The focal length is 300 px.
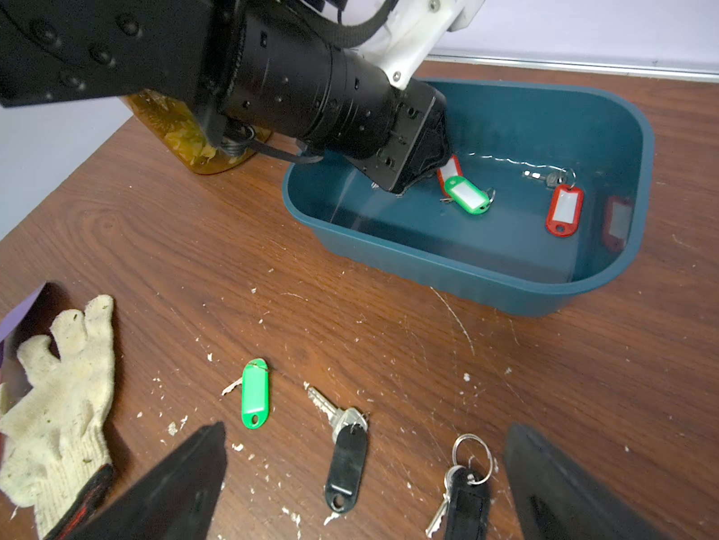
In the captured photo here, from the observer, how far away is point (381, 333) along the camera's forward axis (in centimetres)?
25.0

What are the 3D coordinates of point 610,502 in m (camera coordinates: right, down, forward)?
(0.052, 0.046, 0.065)

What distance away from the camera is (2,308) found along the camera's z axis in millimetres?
387

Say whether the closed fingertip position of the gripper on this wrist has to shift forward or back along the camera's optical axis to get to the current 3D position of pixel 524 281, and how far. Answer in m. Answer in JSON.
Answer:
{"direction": "forward", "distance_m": 0.082}

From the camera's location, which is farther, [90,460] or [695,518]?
[90,460]

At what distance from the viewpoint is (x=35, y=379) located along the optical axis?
307 millimetres

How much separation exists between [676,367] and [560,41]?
337mm

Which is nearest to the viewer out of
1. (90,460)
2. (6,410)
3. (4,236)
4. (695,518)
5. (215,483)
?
(215,483)

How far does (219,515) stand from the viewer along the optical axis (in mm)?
212

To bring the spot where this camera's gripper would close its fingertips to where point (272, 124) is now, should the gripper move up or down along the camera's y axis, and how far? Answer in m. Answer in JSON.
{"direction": "up", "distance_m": 0.126}

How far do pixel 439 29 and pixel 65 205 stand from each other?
605 millimetres

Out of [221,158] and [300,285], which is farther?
[221,158]

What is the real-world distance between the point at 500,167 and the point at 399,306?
0.532 ft

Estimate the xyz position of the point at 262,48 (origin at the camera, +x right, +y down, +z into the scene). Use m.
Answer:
(-0.045, -0.095, 0.138)

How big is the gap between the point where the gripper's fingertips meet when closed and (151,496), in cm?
5.3

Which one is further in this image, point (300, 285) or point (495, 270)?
point (300, 285)

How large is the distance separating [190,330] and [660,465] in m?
0.363

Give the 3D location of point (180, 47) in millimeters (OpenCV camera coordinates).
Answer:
(-73, -84, 120)

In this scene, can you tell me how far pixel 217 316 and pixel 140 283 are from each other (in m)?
0.129

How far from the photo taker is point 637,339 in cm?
20.8

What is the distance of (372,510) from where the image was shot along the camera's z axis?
0.637 feet

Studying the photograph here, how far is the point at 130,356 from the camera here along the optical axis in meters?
0.299

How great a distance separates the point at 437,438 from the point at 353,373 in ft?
0.237

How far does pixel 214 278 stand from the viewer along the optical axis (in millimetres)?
324

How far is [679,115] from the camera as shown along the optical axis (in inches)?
11.48

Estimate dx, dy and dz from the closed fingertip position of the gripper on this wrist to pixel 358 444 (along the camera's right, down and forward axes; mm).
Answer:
(2, 63, 116)

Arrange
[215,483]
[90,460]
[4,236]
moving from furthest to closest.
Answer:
[4,236] → [90,460] → [215,483]
